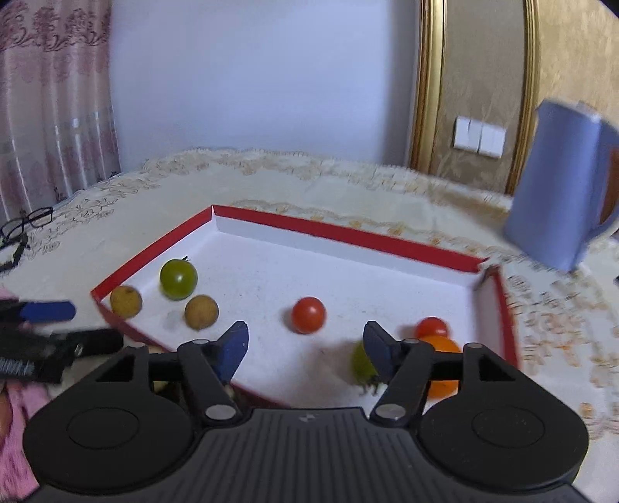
From the image, the width of the cherry tomato near [308, 311] is estimated at 2.5 centimeters.
The range from the camera to the cherry tomato near [308, 311] is 20.5 centimeters.
From the lens, the blue kettle is about 28.0 centimeters away.
